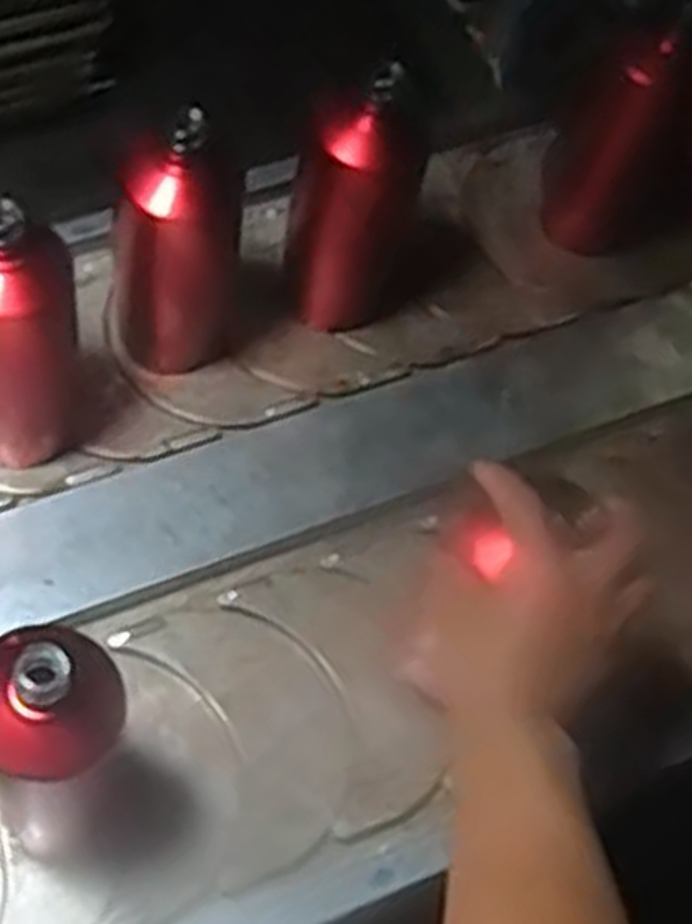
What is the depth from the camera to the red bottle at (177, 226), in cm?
83.6
